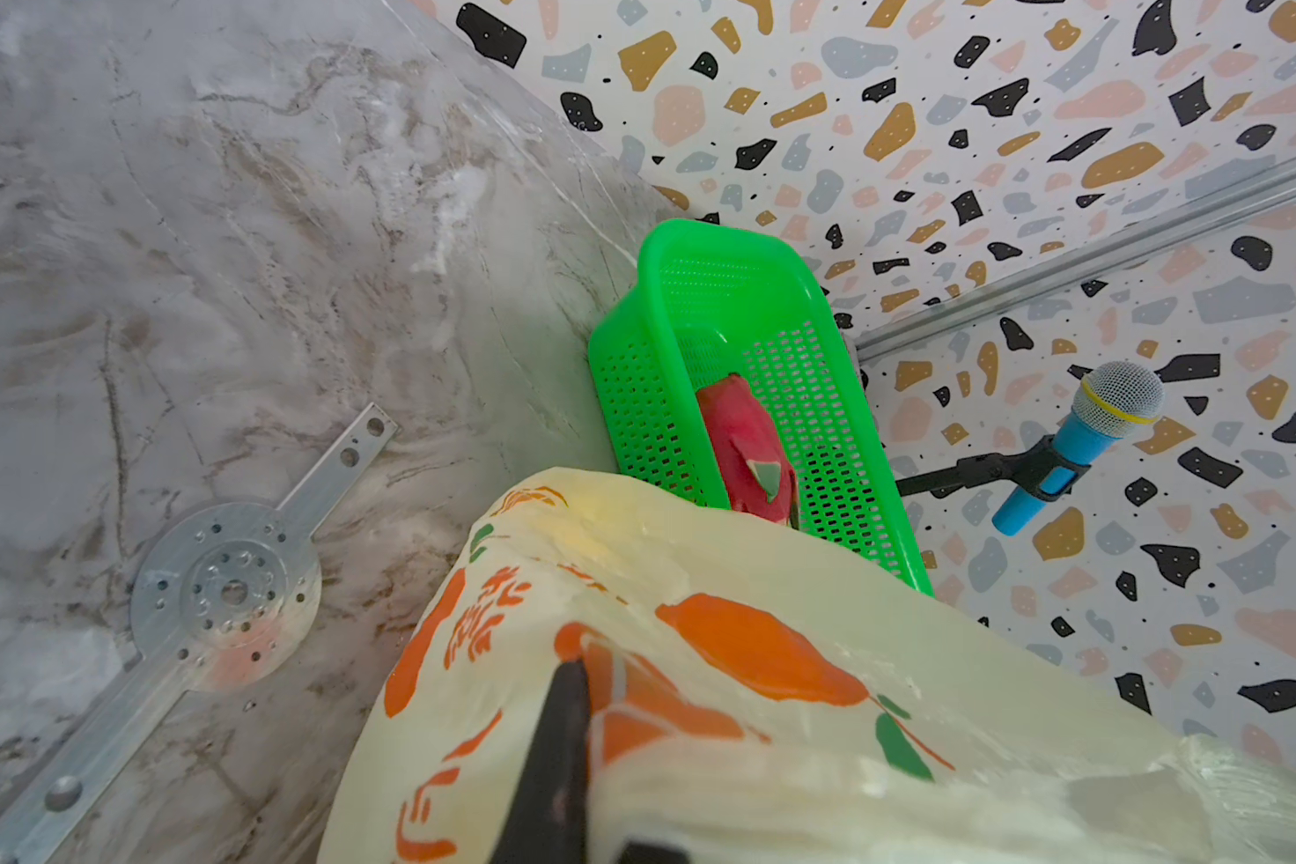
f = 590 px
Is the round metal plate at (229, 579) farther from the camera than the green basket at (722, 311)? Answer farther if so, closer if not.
Closer
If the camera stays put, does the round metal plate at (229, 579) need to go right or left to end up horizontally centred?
Right
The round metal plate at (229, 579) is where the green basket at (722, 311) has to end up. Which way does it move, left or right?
Left
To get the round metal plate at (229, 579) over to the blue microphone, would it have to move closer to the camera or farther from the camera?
Farther
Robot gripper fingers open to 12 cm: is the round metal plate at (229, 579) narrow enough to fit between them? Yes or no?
Yes
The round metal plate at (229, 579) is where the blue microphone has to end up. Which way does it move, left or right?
Left
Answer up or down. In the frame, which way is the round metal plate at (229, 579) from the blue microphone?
Down
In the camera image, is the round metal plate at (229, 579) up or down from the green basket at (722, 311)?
Down
